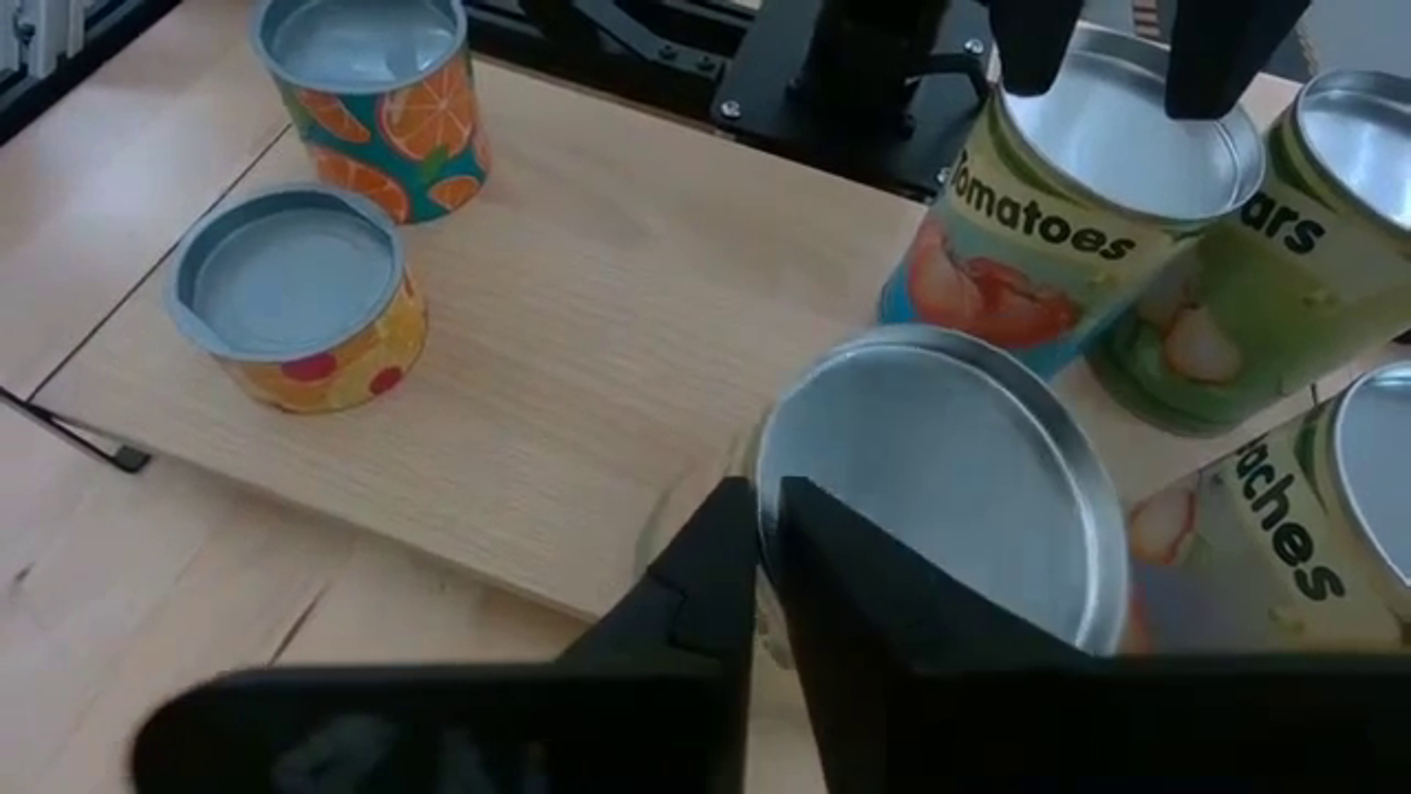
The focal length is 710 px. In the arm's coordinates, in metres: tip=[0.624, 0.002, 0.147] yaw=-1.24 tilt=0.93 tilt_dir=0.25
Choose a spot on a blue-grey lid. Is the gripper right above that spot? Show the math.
Blue-grey lid: pixel (287, 274)
Going straight down, the gripper lands at: (706, 663)
Offset right in the picture ~ -0.130 m
Offset up in the picture ~ 0.103 m
Picture right, in the arm's axes = (cos(yaw), sin(yaw)) = (cos(-1.24), sin(-1.24)) = (0.325, -0.946)
Picture up, in the arm's axes = (-sin(yaw), cos(yaw)) = (0.946, 0.325)
Move = offset right * picture right + offset up * picture up = -0.130 * (0.325, -0.946) + 0.103 * (0.946, 0.325) = (0.055, 0.156) m
Target = tip + move = (0.624, 0.002) + (0.055, 0.156) = (0.679, 0.158) m
Distance to move = sqrt(0.055**2 + 0.156**2) = 0.165 m
Lined up (within 0.02 m)? 0.165 >= 0.02, so no
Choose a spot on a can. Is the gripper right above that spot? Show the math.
Can: pixel (1090, 184)
Going straight down, the gripper lands at: (706, 663)
Offset right in the picture ~ 0.080 m
Offset up in the picture ~ 0.088 m
Picture right, in the arm's axes = (cos(yaw), sin(yaw)) = (cos(-1.24), sin(-1.24)) = (0.325, -0.946)
Picture up, in the arm's axes = (-sin(yaw), cos(yaw)) = (0.946, 0.325)
Move = offset right * picture right + offset up * picture up = 0.080 * (0.325, -0.946) + 0.088 * (0.946, 0.325) = (0.109, -0.047) m
Target = tip + move = (0.624, 0.002) + (0.109, -0.047) = (0.733, -0.045) m
Distance to move = sqrt(0.109**2 + (-0.047)**2) = 0.119 m
Lined up (within 0.02 m)? 0.119 >= 0.02, so no
